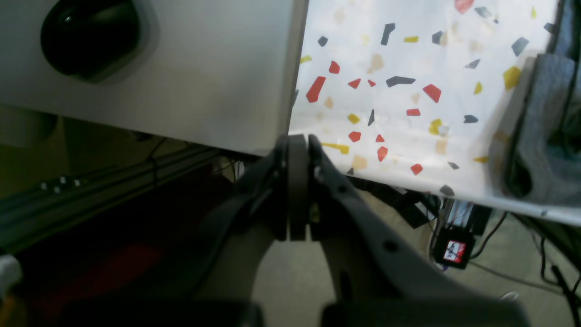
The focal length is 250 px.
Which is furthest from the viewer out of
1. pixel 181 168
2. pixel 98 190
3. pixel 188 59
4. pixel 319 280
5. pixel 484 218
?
pixel 319 280

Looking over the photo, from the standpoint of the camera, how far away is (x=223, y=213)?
0.08 meters

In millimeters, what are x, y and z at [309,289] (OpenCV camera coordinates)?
(74, 607, 1205)

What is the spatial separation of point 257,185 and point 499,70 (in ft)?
0.61

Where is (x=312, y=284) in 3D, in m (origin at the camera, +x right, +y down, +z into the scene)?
(0.089, 0.577, 1.195)

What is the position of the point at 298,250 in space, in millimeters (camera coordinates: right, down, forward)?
(20, 404, 1180)

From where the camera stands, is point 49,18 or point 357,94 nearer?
point 357,94

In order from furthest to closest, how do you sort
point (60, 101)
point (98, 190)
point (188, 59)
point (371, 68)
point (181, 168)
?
1. point (181, 168)
2. point (98, 190)
3. point (60, 101)
4. point (188, 59)
5. point (371, 68)

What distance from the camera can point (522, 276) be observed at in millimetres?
991

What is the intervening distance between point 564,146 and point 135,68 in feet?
1.16

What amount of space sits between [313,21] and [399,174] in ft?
0.42

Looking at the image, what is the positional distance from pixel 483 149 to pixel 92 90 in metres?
0.36

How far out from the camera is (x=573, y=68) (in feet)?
0.51

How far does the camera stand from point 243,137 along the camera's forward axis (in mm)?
226

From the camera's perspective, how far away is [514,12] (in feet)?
0.52

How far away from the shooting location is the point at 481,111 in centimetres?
17.6

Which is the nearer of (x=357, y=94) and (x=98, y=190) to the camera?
(x=357, y=94)

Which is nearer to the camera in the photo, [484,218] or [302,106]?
[302,106]

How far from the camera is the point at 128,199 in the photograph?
0.52 metres

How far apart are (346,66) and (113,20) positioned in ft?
0.71

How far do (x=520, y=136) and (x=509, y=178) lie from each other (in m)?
0.03

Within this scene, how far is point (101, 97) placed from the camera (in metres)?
0.26

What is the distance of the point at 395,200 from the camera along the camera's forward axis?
982 mm
